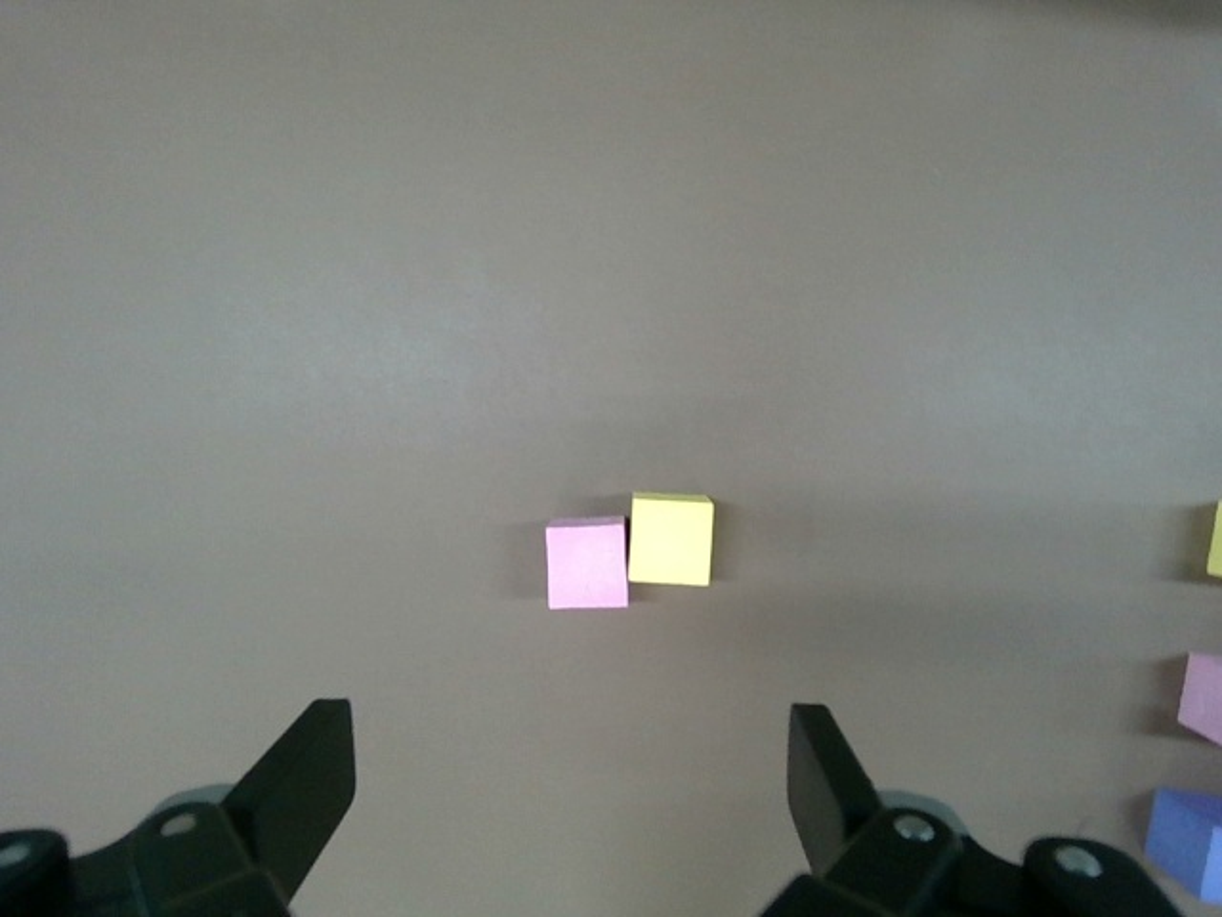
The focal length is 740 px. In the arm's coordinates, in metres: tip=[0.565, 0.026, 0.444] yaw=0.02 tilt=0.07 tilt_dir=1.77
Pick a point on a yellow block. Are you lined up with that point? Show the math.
Yellow block: at (673, 524)
Going straight down, the gripper lands at: (611, 540)
Error right in the picture ≈ 0.045 m
Error up in the picture ≈ 0.011 m
Picture right, in the arm's axes = (cos(yaw), sin(yaw)) = (cos(0.02), sin(0.02)) = (1.000, 0.020)
Picture up, in the arm's axes = (-sin(yaw), cos(yaw)) = (-0.020, 1.000)
Move = error right * picture right + error up * picture up = 0.045 * (1.000, 0.020) + 0.011 * (-0.020, 1.000) = (0.045, 0.012) m
Target = tip + move = (0.565, 0.026) + (0.045, 0.012) = (0.610, 0.038) m
Length of the move = sqrt(0.045^2 + 0.012^2) = 0.047 m
Lined up (within 0.02 m)? 0.047 >= 0.02, so no
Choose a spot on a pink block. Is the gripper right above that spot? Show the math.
Pink block: at (587, 549)
Going straight down, the gripper lands at: (611, 540)
Error right in the picture ≈ -0.019 m
Error up in the picture ≈ -0.007 m
Picture right, in the arm's axes = (cos(yaw), sin(yaw)) = (cos(0.02), sin(0.02)) = (1.000, 0.020)
Picture up, in the arm's axes = (-sin(yaw), cos(yaw)) = (-0.020, 1.000)
Move = error right * picture right + error up * picture up = -0.019 * (1.000, 0.020) + (-0.007) * (-0.020, 1.000) = (-0.019, -0.007) m
Target = tip + move = (0.565, 0.026) + (-0.019, -0.007) = (0.546, 0.019) m
Length of the move = sqrt((-0.019)^2 + (-0.007)^2) = 0.02025 m
Lined up (within 0.02 m)? 0.02025 >= 0.02, so no
